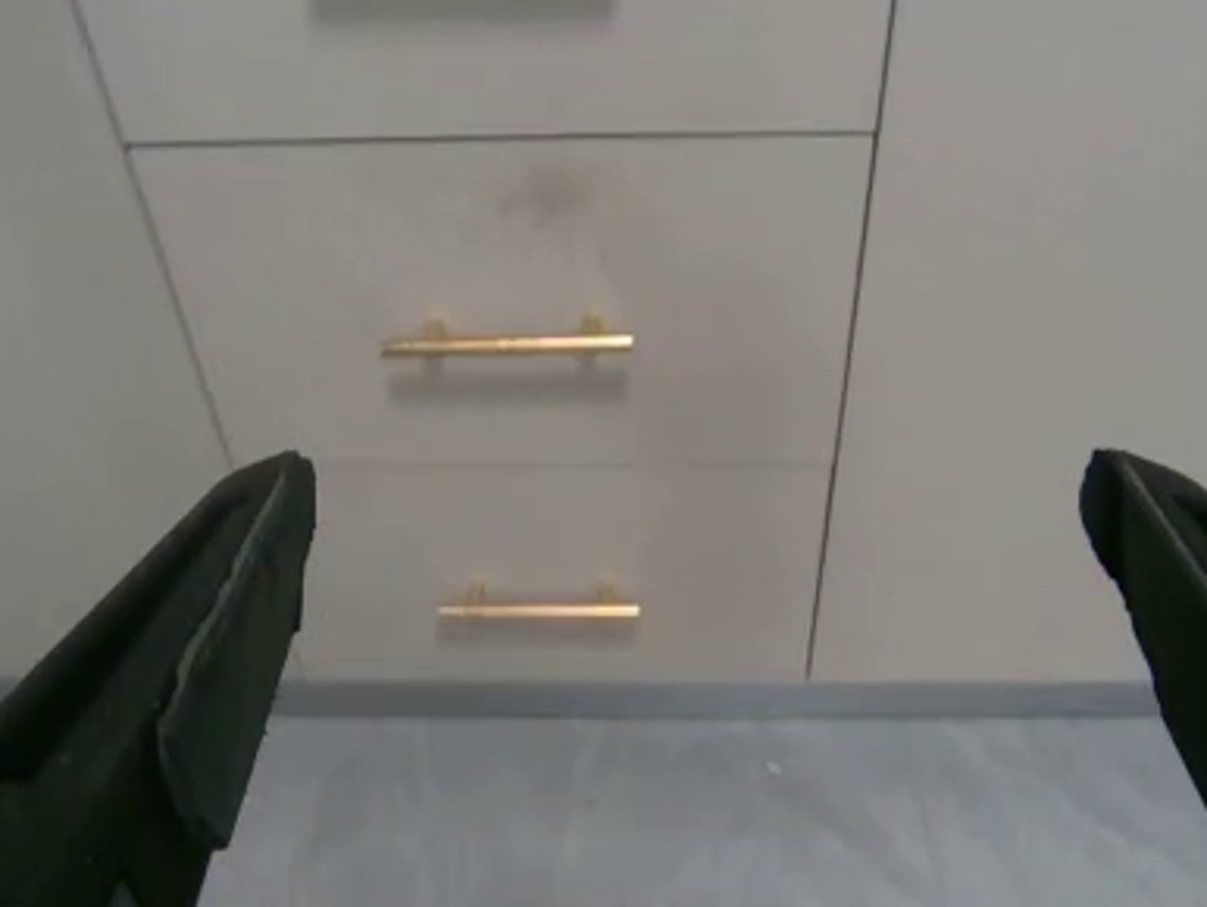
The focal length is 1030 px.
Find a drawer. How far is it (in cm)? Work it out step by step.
Pixel: (692, 35)
Opposite edges: (95, 40), (883, 40)
Size in pixels = 883 - 95 = 788 px
Real size ≈ 41.4 cm
Depth = focal length · real size / size in pixels = 1030 · 41.4 / 788 = 54.1 cm
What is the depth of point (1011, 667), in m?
0.91
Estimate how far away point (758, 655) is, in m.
0.89
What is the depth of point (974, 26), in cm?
54.1
